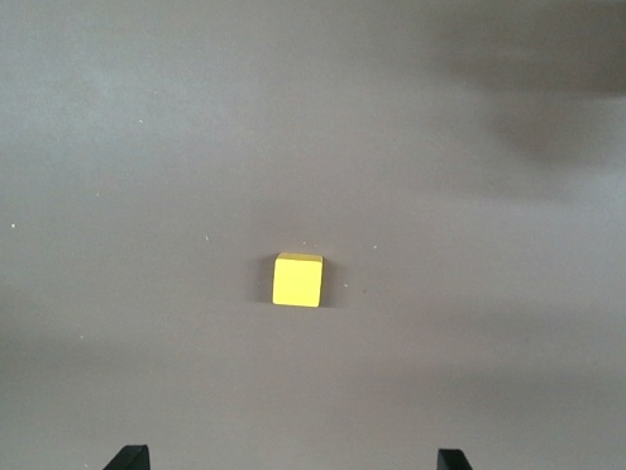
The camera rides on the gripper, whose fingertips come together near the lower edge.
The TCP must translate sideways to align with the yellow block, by 20 mm left.
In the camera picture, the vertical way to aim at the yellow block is up.
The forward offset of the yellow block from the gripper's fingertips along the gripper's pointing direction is 360 mm.
